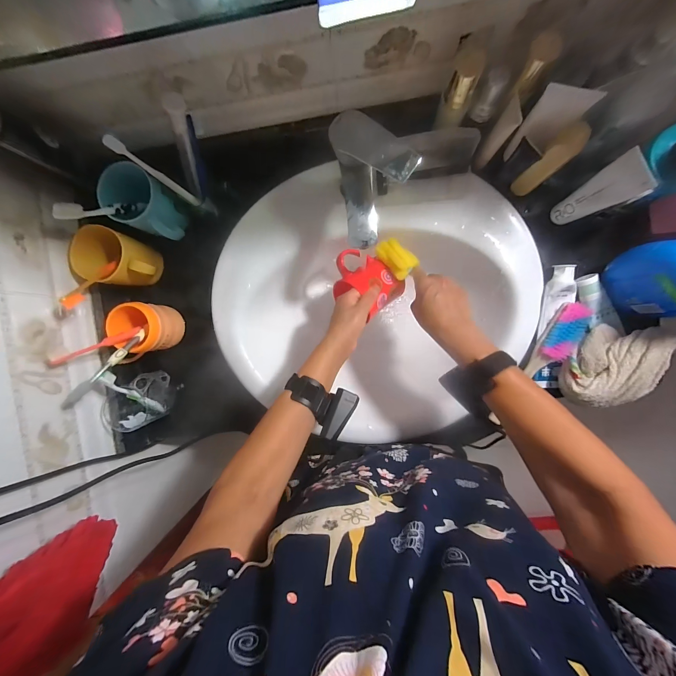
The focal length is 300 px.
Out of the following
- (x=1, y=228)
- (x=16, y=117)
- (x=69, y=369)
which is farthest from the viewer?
(x=69, y=369)

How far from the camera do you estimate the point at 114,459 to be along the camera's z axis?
1.584 ft

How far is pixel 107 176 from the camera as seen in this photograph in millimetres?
432

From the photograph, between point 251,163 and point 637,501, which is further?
point 251,163

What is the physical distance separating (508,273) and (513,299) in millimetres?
44

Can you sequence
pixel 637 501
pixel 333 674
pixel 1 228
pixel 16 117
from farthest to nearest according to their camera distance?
pixel 1 228 > pixel 16 117 > pixel 637 501 > pixel 333 674

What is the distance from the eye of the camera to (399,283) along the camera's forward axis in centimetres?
51.5

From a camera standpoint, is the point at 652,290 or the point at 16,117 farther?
the point at 652,290

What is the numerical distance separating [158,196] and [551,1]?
52.7cm

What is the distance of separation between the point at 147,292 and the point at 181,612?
0.532 metres

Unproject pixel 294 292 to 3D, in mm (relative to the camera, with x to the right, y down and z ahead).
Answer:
(-87, -92, 607)

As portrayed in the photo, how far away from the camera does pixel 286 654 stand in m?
0.151

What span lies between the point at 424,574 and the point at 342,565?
5.3 centimetres

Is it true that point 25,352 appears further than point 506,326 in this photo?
No

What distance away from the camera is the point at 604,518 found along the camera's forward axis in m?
0.238

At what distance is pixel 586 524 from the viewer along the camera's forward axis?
246mm

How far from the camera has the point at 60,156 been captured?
39.4cm

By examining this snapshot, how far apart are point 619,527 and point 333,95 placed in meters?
0.562

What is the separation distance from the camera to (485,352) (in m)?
0.348

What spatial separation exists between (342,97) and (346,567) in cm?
54.2

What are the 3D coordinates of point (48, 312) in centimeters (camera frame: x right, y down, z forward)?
(-40.5, -3.5, 42.0)

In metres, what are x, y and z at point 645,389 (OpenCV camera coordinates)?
(0.438, 0.073, 0.429)

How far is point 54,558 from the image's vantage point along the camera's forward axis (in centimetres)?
32.6
